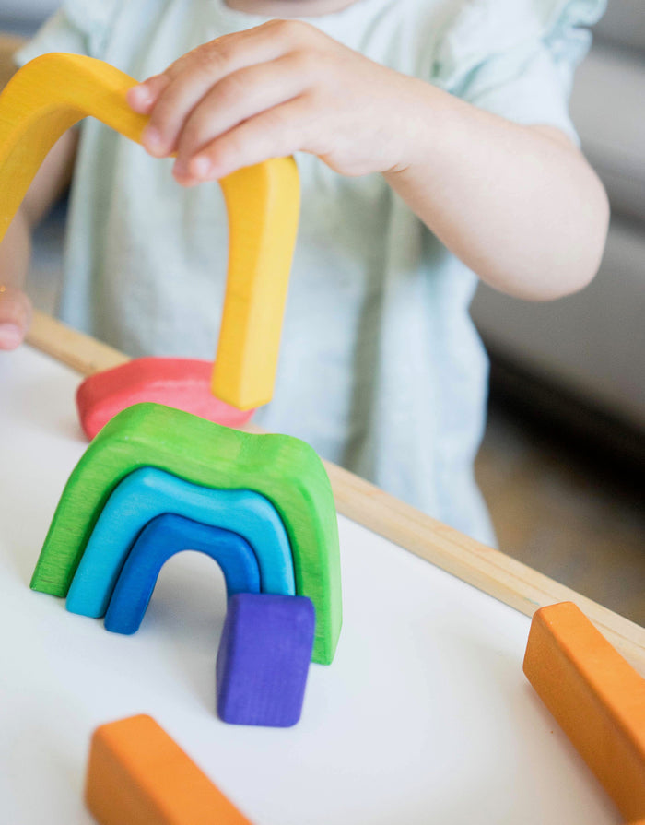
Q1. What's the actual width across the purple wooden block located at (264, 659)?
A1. I'd estimate 32 millimeters.

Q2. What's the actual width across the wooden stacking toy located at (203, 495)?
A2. I'd estimate 102 millimeters.

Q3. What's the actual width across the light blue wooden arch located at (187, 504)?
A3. I'd estimate 71 millimeters.

